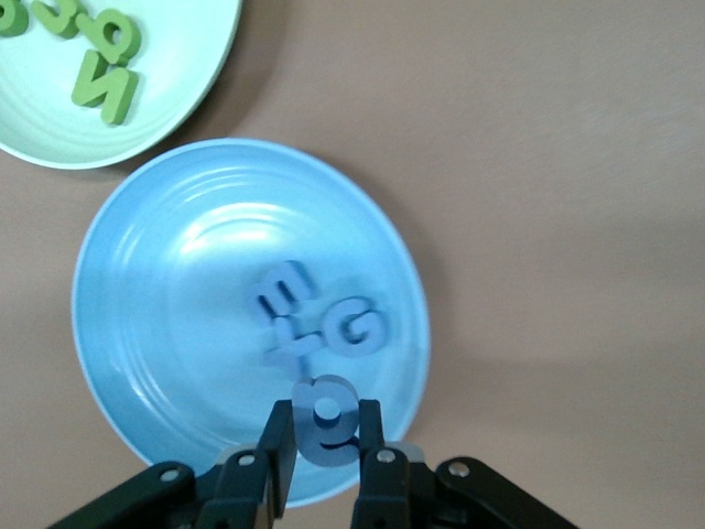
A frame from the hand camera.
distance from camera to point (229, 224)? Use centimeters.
24.9
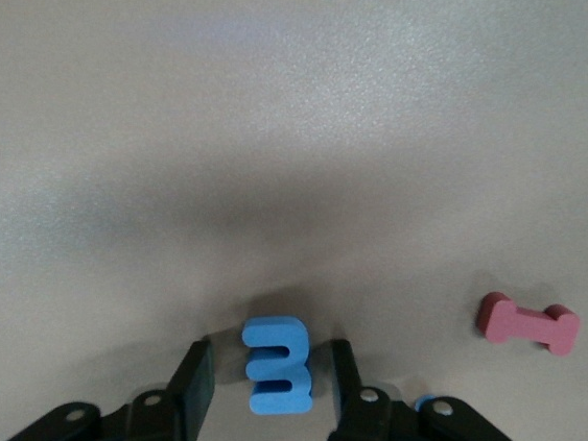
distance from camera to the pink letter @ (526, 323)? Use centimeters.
14.4
